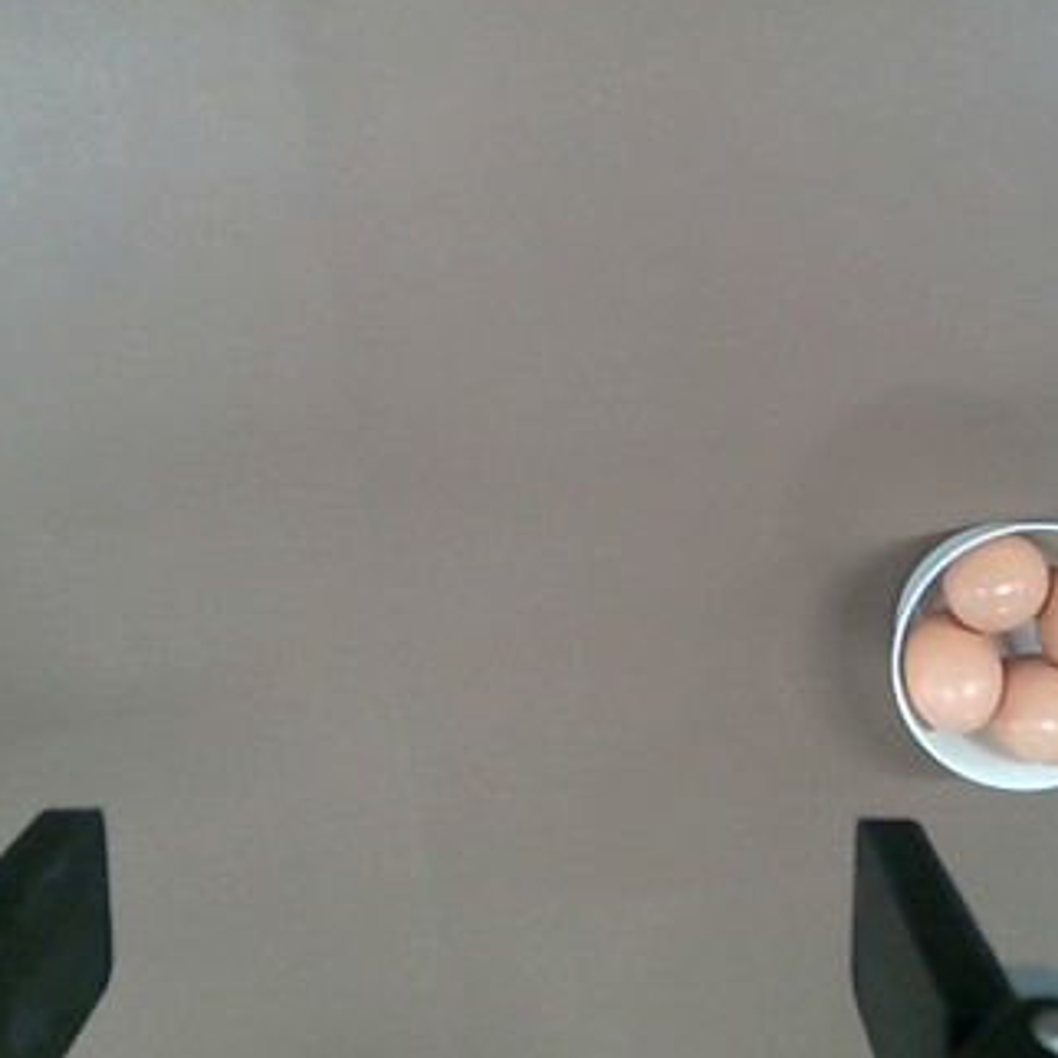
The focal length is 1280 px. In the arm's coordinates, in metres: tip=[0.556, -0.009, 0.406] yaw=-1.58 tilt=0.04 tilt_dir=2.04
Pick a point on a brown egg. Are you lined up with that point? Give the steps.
Brown egg: pixel (951, 665)
Spot straight below the gripper: (573, 396)
Offset right in the image ≈ 0.157 m
Offset up in the image ≈ -0.109 m
Image right, in the arm's axes = (cos(yaw), sin(yaw)) = (cos(-1.58), sin(-1.58)) = (-0.009, -1.000)
Image up, in the arm's axes = (-sin(yaw), cos(yaw)) = (1.000, -0.009)
Move = offset right × image right + offset up × image up = 0.157 × (-0.009, -1.000) + (-0.109) × (1.000, -0.009) = (-0.110, -0.156) m
Goal = tip + move = (0.556, -0.009) + (-0.110, -0.156) = (0.446, -0.165) m
Length of the move = √((-0.110)² + (-0.156)²) = 0.191 m
Lined up (within 0.02 m)? 0.191 ≥ 0.02, so no
